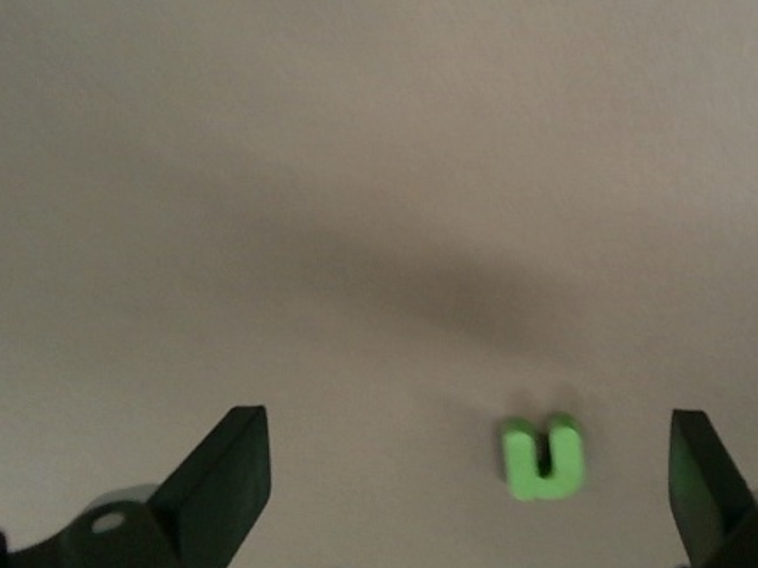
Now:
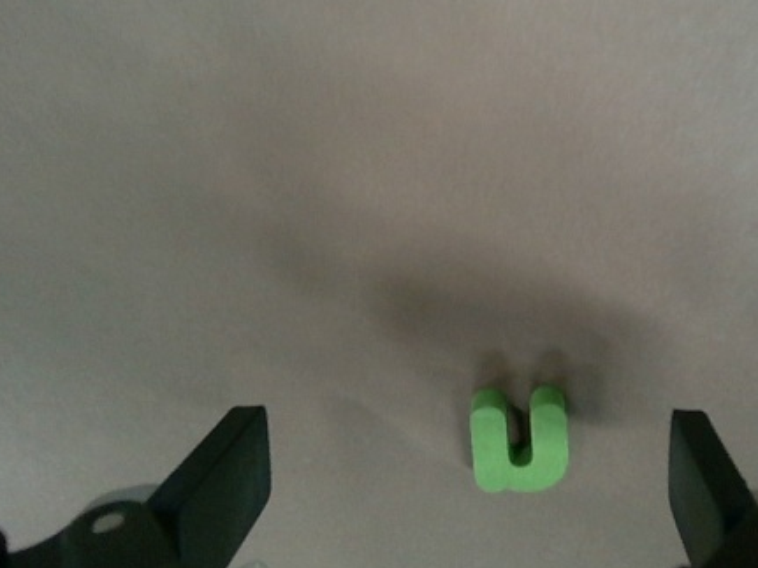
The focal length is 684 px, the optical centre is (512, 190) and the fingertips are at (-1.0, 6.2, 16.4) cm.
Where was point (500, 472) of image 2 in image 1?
[529, 483]
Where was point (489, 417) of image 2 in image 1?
[517, 438]
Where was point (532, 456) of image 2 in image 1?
[555, 469]
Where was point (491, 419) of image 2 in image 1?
[519, 440]
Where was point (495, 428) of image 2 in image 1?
[522, 446]
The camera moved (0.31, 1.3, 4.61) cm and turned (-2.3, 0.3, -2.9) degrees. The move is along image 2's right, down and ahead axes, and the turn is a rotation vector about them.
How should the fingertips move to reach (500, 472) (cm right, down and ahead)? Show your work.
Same point in image 1: (529, 483)
Lens distortion: small, but there's too little parallax to triangulate reliably
Estimated depth ≈ 16.3 cm
Right of the camera = (x − centre x) × depth ÷ focal length = (500 − 512) × 16.3 ÷ 684 = -0.3 cm
Down from the camera = (y − centre y) × depth ÷ focal length = (472 − 190) × 16.3 ÷ 684 = 6.7 cm
From the fingertips = (right, down, depth) − fingertips = (-0.3, 6.7, 16.3) − (-1.0, 6.2, 16.4) = (0.7, 0.5, -0.1) cm
Between the fingers? yes
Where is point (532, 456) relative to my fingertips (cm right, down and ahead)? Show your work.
Same point in image 1: (555, 469)
Lens distortion: small, but there's too little parallax to triangulate reliably
Estimated depth ≈ 16.4 cm
Right of the camera = (x − centre x) × depth ÷ focal length = (532 − 512) × 16.4 ÷ 684 = 0.5 cm
Down from the camera = (y − centre y) × depth ÷ focal length = (456 − 190) × 16.4 ÷ 684 = 6.4 cm
From the fingertips = (right, down, depth) − fingertips = (0.5, 6.4, 16.4) − (-1.0, 6.2, 16.4) = (1.5, 0.2, 0.0) cm
Between the fingers? yes
